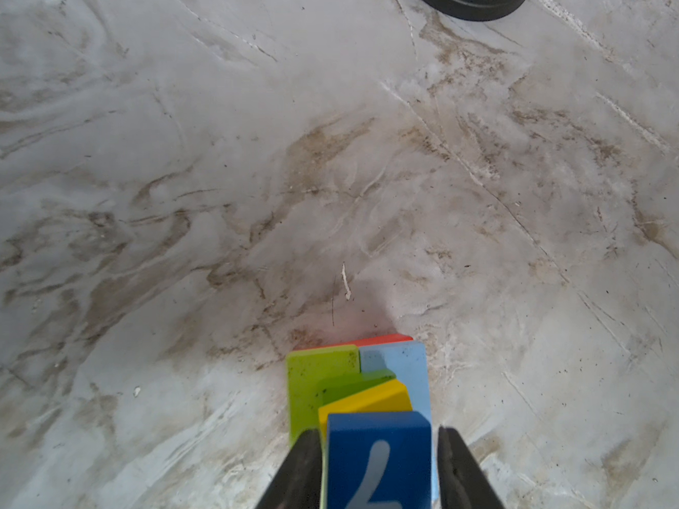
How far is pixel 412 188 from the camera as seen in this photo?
0.206m

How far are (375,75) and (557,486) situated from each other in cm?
25.5

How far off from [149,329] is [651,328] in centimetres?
30.0

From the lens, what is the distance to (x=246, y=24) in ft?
0.695

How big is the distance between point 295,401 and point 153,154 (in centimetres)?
14.1

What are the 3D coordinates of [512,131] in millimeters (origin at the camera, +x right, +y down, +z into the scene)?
(116, -76, 217)

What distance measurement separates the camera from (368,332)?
0.191 m

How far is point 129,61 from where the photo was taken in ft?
0.665

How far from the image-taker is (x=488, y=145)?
0.214m

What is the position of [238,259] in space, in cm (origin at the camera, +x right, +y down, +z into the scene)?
(-5.2, 0.3, 19.2)

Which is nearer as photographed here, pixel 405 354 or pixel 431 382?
pixel 405 354

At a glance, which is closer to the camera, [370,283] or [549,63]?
[370,283]

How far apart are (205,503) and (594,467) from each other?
0.217 m

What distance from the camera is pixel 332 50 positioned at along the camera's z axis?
0.214 metres

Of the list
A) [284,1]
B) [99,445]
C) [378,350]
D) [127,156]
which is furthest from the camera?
[284,1]

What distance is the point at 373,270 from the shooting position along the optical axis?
19.6cm

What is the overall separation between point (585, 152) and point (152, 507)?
12.35 inches

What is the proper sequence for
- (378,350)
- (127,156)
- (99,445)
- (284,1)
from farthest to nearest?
(284,1) > (127,156) > (99,445) > (378,350)

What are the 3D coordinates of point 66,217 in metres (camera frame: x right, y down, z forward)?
(-0.131, -0.017, 0.189)

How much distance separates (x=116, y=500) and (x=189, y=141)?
16.5cm

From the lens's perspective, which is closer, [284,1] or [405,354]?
[405,354]

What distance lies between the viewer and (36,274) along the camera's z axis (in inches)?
7.25

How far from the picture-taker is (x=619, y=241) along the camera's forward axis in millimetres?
212
